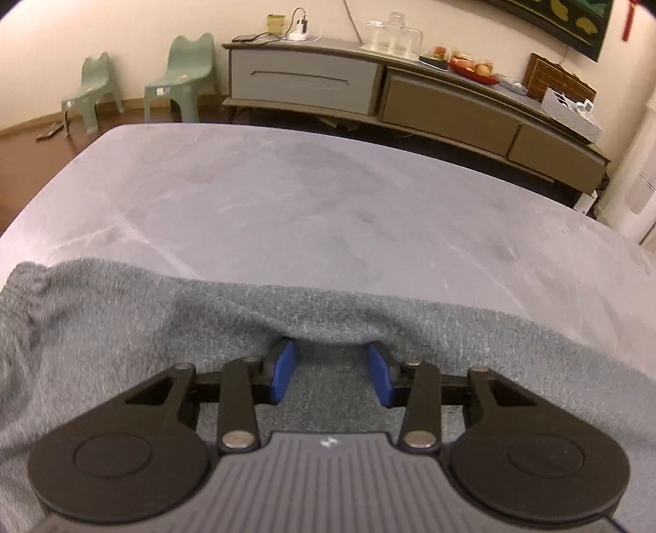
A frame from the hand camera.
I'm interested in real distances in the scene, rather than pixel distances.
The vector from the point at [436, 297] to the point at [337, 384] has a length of 11 cm.
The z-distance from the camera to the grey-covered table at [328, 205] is 26 cm.
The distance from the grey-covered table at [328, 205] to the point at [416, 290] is 11 cm.
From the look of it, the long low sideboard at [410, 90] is 97 cm from the camera.
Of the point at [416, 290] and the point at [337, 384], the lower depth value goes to the point at [337, 384].
